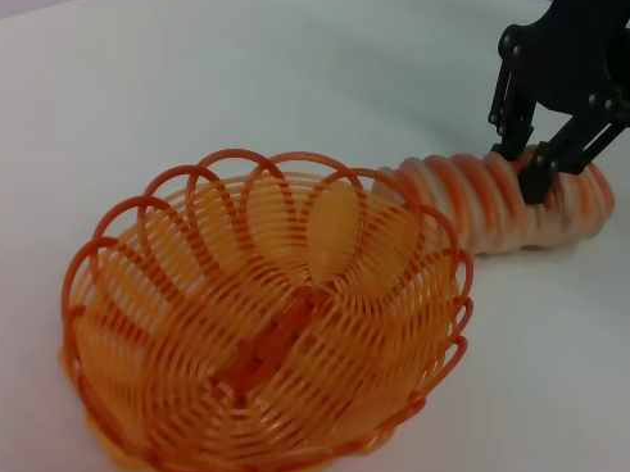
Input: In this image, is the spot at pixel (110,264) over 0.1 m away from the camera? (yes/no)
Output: Yes.
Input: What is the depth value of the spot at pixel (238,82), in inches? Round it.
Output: 19
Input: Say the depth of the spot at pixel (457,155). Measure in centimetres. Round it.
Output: 39
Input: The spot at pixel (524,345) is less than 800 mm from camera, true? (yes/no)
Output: Yes.
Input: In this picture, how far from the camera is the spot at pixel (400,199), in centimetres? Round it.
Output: 35
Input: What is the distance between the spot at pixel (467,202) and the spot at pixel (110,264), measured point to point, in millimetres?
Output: 170
